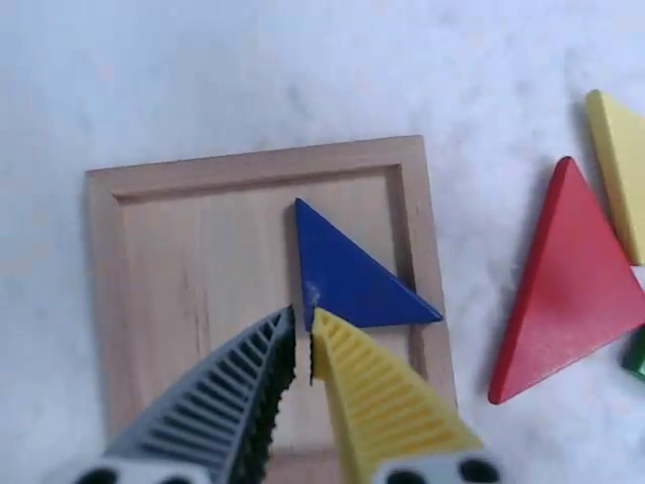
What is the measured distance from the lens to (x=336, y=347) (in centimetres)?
11.0

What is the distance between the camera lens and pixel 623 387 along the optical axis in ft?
0.559

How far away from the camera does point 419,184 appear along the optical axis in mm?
170

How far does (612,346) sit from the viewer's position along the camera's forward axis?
0.560 ft

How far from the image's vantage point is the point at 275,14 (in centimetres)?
17.4

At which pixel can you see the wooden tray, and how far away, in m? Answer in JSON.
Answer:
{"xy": [253, 162], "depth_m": 0.166}

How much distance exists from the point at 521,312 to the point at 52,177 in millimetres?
177

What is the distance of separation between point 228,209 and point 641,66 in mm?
170

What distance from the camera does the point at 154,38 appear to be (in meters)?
0.172

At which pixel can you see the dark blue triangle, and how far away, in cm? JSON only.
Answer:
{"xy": [348, 273], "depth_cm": 16.2}

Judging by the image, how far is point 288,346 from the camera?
0.117m

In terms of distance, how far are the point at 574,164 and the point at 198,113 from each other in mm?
140

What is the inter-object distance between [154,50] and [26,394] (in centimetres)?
13.4

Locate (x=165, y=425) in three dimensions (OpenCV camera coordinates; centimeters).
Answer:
(-2.9, 3.3, 8.4)

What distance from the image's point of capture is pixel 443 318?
166mm

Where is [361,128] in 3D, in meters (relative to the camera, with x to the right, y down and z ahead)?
(0.015, -0.044, 0.172)
